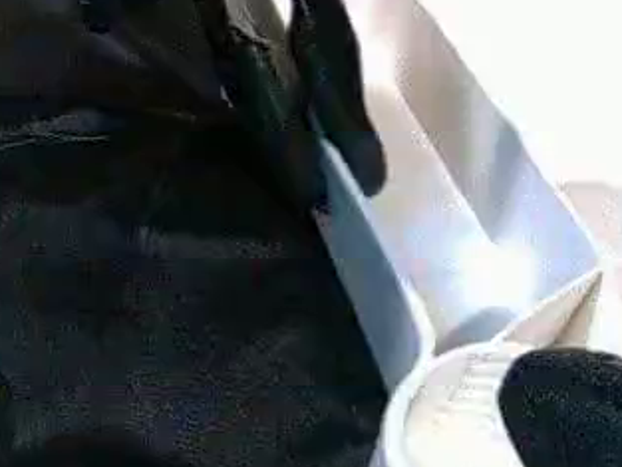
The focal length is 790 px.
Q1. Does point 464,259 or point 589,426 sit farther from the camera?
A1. Point 464,259.

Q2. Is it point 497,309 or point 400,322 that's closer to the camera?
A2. Point 400,322.

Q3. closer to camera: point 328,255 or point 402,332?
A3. Point 402,332.

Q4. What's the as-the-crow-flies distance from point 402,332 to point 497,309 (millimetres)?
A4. 49 mm.

